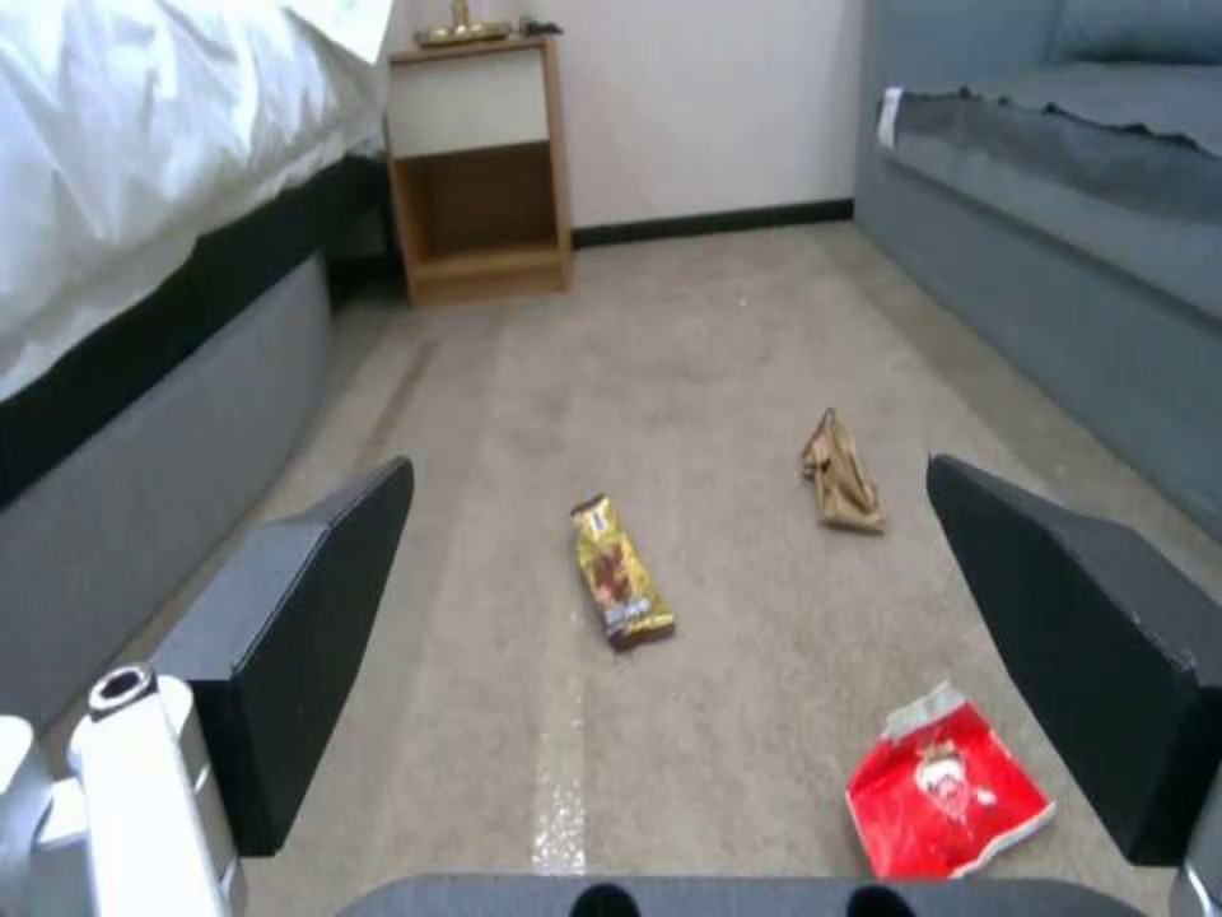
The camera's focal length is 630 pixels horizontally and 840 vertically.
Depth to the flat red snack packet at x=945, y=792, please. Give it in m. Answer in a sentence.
Seen from the camera, the flat red snack packet at x=945, y=792 lies at a depth of 0.454 metres.
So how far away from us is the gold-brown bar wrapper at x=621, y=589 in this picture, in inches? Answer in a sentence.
The gold-brown bar wrapper at x=621, y=589 appears at a camera distance of 27.3 inches.
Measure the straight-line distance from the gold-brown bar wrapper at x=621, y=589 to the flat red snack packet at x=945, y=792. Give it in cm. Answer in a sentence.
The gold-brown bar wrapper at x=621, y=589 and the flat red snack packet at x=945, y=792 are 34.4 centimetres apart.
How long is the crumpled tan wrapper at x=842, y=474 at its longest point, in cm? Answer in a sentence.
The maximum extent of the crumpled tan wrapper at x=842, y=474 is roughly 14.3 centimetres.
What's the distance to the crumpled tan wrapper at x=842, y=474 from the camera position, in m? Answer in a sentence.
The camera is separated from the crumpled tan wrapper at x=842, y=474 by 0.788 metres.
